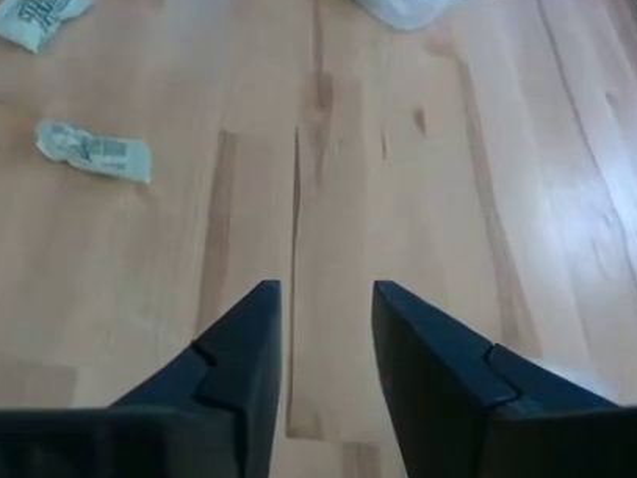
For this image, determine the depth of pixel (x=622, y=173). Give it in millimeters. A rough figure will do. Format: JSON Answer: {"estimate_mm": 380}
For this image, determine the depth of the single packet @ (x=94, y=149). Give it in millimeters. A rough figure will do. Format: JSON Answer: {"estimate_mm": 235}
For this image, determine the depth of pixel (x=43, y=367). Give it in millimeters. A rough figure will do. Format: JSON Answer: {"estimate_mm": 195}
